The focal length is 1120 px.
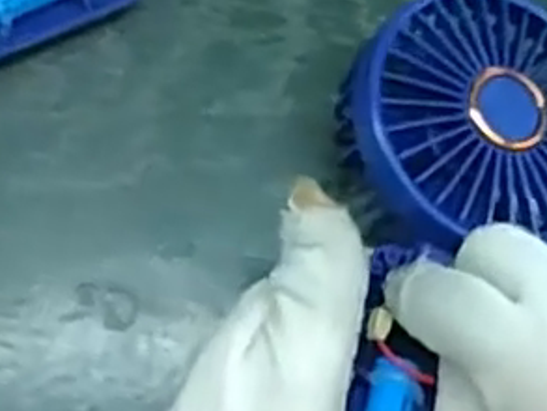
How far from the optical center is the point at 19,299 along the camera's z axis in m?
0.382

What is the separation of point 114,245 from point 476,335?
143mm

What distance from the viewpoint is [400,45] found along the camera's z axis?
1.168ft

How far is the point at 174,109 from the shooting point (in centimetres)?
40.2

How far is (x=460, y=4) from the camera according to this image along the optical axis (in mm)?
366

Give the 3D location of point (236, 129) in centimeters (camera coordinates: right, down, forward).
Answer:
(-1.3, -2.7, 40.2)

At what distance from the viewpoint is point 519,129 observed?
35.9 centimetres

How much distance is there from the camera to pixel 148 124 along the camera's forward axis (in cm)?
39.9

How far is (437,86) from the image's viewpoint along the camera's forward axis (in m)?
0.355

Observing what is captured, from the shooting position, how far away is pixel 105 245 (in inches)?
15.27

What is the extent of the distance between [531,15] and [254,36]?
98 millimetres

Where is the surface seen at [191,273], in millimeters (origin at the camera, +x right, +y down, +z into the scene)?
(-29, 24, 391)

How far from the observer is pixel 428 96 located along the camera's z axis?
0.354m

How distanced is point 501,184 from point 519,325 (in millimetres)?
76

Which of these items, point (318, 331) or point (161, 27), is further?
point (161, 27)

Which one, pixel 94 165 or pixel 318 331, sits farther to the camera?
pixel 94 165

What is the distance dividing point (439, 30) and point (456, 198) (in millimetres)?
55

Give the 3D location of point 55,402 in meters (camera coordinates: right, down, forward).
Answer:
(-0.073, 0.066, 0.376)

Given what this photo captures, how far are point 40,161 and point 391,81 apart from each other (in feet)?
0.417

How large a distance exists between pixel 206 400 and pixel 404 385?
0.065m

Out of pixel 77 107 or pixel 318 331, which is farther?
pixel 77 107
